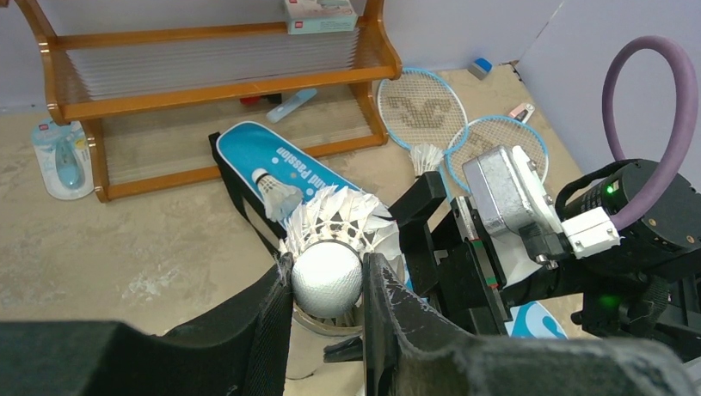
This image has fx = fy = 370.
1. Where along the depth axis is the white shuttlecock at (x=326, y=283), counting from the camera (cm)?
The depth is 12.5 cm.
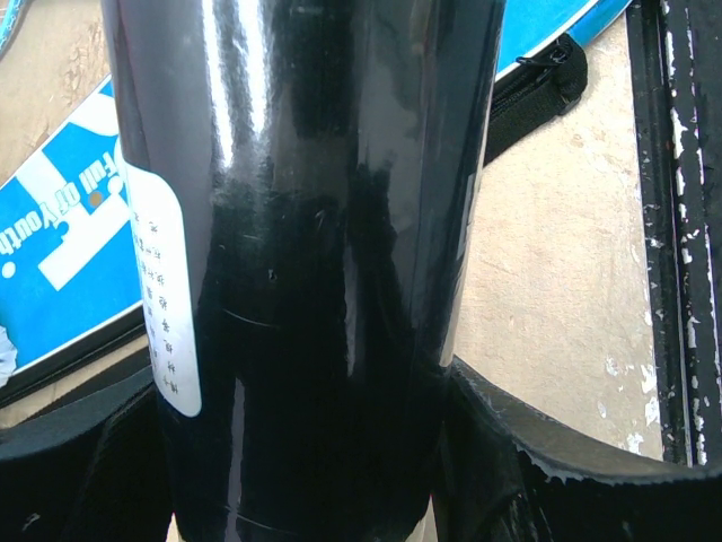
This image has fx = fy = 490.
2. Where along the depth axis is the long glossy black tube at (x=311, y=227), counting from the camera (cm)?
The depth is 6.6 cm.
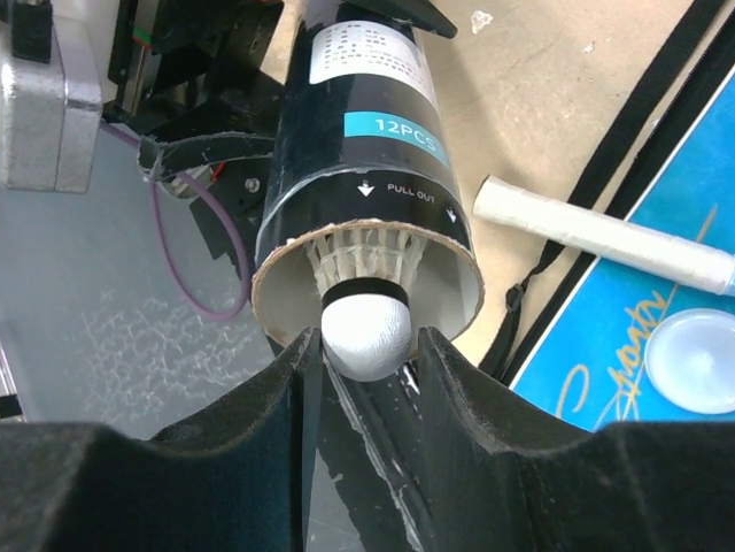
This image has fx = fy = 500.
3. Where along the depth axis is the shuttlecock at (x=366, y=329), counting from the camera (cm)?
The depth is 13.1 cm.
